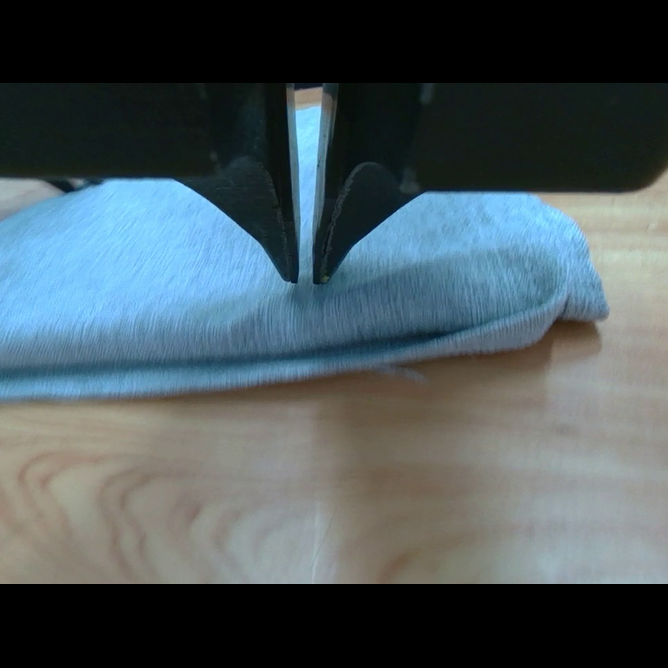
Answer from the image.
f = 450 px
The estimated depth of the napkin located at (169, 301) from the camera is 5.8 inches.
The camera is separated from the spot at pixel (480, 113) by 1.2 inches.
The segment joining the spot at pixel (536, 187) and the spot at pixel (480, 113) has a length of 0.3 inches.
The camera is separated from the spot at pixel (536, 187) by 1.4 inches.
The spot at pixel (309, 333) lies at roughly 5.0 inches from the camera.
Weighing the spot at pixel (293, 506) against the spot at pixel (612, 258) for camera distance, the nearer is the spot at pixel (293, 506).
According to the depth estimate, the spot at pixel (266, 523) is 3.7 inches from the camera.
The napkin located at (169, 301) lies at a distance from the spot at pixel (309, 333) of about 2.1 inches.
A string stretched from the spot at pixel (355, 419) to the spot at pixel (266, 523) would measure 1.2 inches.
